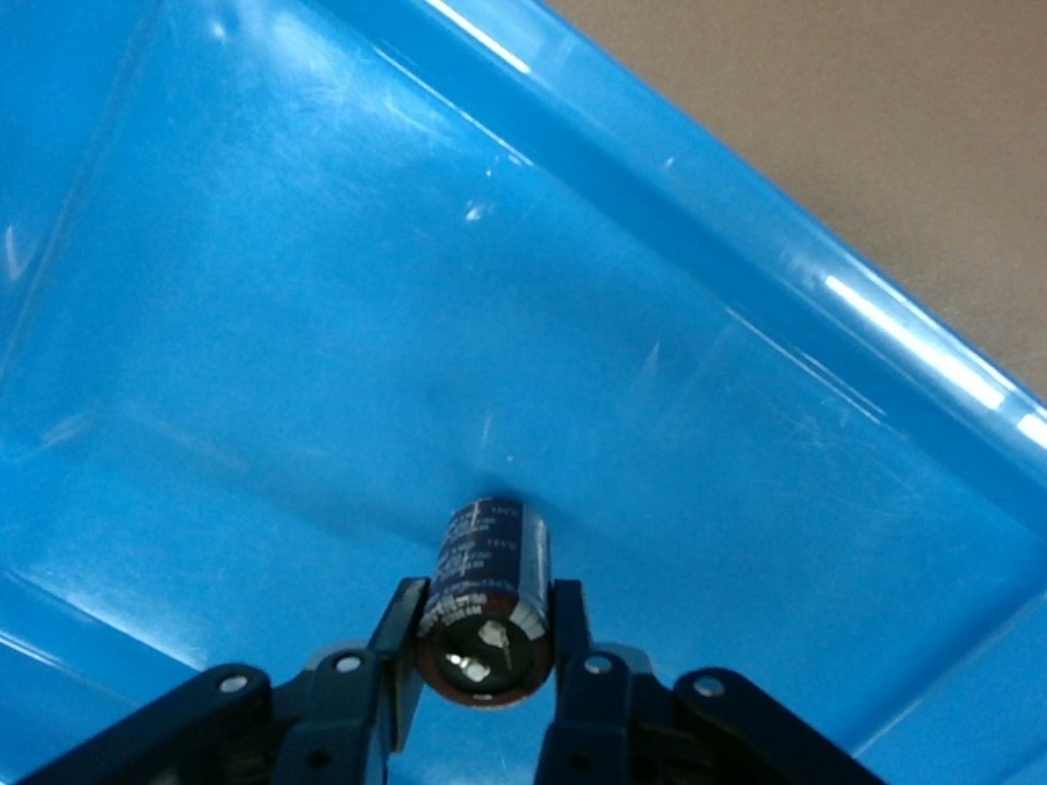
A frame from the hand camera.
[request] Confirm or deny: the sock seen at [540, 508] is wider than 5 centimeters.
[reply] Not visible.
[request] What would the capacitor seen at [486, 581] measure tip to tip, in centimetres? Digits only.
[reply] 5.3
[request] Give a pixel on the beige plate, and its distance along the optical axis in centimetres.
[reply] Beige plate not found.
